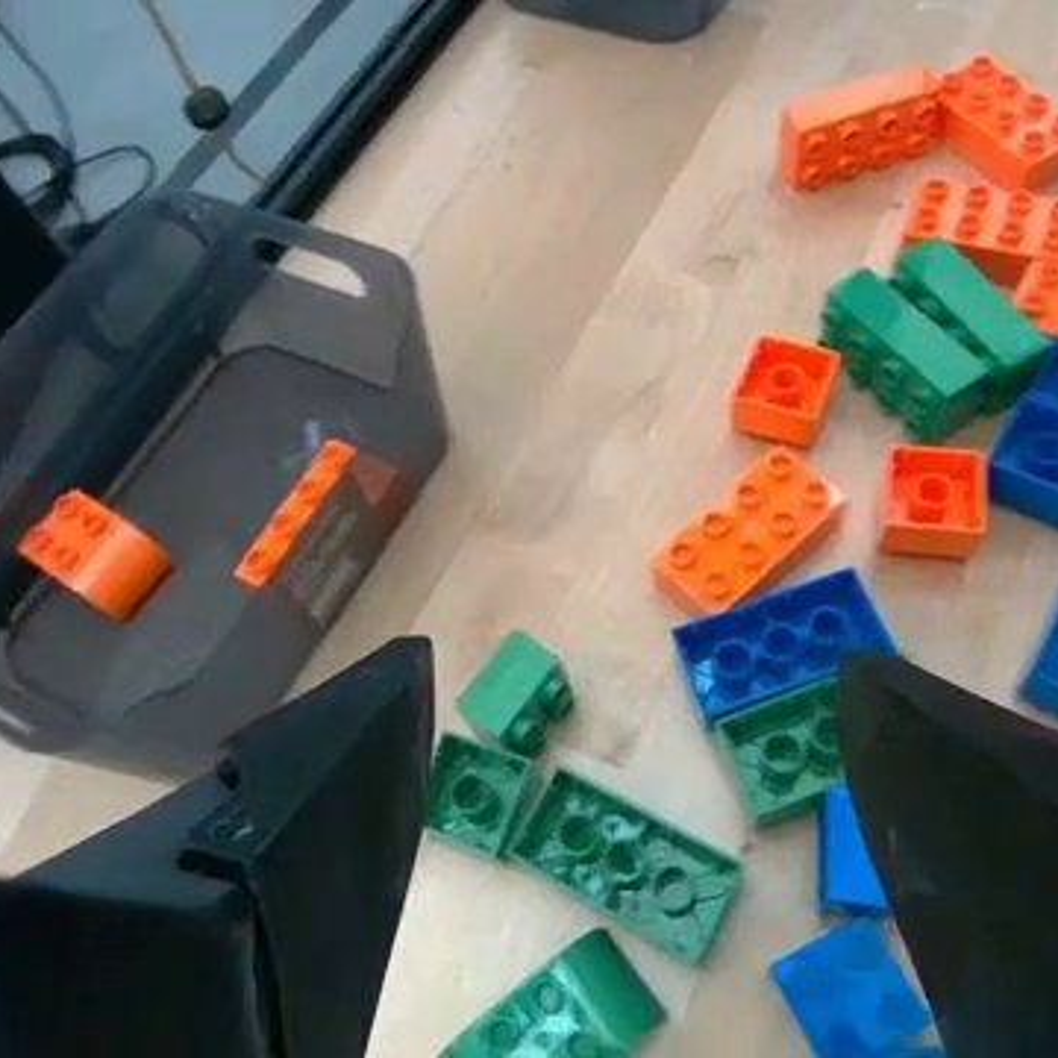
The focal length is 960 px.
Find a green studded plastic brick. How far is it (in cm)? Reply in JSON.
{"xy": [648, 877], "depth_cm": 29.3}
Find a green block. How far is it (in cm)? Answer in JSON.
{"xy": [518, 700], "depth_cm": 30.5}
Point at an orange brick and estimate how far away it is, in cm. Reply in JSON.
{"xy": [745, 542], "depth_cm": 32.9}
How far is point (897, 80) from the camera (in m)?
0.410
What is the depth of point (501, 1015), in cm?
27.9
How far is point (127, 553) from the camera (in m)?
0.365
